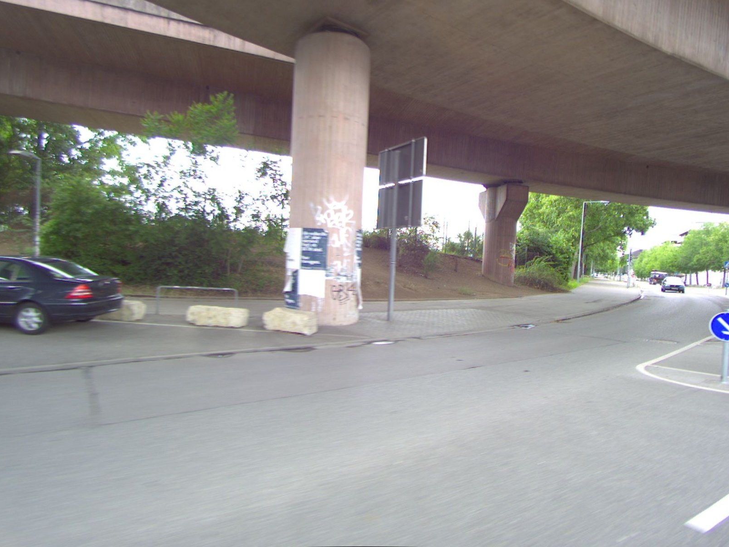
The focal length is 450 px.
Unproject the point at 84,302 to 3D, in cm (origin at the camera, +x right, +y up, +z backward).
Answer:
(-544, -55, -872)

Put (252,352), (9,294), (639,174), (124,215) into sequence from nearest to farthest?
(252,352) → (9,294) → (124,215) → (639,174)

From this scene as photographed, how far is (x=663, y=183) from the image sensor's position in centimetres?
2873

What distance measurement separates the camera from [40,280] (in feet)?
28.4

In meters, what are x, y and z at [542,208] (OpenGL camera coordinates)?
(19.37, 6.79, -48.66)

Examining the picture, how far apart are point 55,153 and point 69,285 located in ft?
73.1

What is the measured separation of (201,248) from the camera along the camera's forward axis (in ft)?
54.1

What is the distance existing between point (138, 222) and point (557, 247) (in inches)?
1333

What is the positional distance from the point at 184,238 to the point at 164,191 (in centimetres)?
210

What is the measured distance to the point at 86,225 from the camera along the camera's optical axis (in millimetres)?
15567

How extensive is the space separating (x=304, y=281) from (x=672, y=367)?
7.75 meters

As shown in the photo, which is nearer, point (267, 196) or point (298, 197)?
point (298, 197)

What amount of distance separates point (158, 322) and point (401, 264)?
15.7 meters

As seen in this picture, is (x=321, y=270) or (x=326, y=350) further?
(x=321, y=270)

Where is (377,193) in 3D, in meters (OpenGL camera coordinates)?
(0.40, 2.34, -13.73)

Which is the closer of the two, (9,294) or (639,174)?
(9,294)

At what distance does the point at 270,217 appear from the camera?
1944 centimetres

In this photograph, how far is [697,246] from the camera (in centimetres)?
7937

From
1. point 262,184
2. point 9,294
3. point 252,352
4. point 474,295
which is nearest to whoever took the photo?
point 252,352

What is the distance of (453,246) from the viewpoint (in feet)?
110

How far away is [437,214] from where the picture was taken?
3107cm

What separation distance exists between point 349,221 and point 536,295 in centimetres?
1380

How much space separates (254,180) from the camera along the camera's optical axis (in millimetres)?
19120
